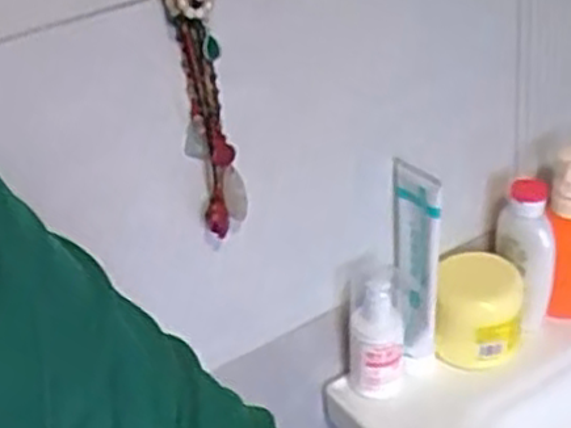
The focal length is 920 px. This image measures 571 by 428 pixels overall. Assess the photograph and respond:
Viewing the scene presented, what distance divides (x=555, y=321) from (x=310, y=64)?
378 mm

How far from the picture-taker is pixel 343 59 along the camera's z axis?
2.210 feet

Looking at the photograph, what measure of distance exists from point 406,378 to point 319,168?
21.8cm

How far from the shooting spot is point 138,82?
630 mm

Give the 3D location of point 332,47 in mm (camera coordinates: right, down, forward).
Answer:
(34, -120, 664)

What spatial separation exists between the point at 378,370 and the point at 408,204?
145 millimetres

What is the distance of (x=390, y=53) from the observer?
26.84 inches

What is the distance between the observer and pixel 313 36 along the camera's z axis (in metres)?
0.654

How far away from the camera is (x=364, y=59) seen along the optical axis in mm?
678

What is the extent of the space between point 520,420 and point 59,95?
1.564 feet

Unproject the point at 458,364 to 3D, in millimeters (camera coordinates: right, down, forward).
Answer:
(154, 134, 812)

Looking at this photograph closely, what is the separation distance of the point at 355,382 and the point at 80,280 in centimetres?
53.1

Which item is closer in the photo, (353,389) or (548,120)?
(353,389)

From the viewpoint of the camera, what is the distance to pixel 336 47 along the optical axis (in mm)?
665

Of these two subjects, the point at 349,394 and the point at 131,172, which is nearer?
the point at 131,172

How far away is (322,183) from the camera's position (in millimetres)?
722

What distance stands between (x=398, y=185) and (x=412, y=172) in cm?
2.0

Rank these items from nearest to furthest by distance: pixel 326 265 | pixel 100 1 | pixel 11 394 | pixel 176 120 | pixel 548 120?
1. pixel 11 394
2. pixel 100 1
3. pixel 176 120
4. pixel 326 265
5. pixel 548 120

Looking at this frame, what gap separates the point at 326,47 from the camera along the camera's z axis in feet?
2.173

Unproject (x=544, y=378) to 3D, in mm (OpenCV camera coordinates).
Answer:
(232, 148, 816)

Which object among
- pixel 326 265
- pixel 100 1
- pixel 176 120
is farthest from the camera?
pixel 326 265

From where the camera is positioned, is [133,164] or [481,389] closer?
[133,164]

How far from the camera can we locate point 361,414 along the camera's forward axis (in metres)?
0.802
